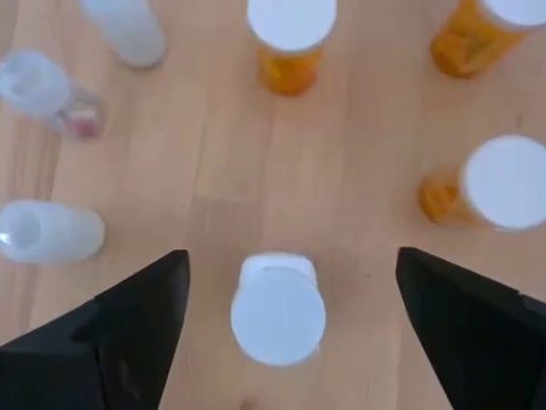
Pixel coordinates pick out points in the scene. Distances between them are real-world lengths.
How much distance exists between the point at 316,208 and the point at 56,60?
0.675 feet

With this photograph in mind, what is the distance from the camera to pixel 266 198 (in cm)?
24.1

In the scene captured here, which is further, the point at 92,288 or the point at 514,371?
the point at 92,288

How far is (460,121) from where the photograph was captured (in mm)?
248

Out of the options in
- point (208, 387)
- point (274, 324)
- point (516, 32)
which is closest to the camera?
point (274, 324)

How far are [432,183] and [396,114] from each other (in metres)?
0.053

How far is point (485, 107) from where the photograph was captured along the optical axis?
249mm

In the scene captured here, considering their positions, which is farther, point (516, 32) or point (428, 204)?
point (428, 204)

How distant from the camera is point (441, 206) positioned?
0.220 m

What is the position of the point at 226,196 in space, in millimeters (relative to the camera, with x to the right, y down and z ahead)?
(-30, -6, 241)

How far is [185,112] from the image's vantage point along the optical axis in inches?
9.72

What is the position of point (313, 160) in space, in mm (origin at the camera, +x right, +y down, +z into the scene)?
(26, -30, 244)

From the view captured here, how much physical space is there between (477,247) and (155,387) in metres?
0.223

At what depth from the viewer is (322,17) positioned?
7.31 inches

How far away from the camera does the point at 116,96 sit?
0.813 ft

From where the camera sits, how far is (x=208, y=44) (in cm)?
25.3

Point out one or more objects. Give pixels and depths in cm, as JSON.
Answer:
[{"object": "bottle", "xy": [276, 310], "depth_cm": 15.1}]

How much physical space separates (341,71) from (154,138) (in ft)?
0.441
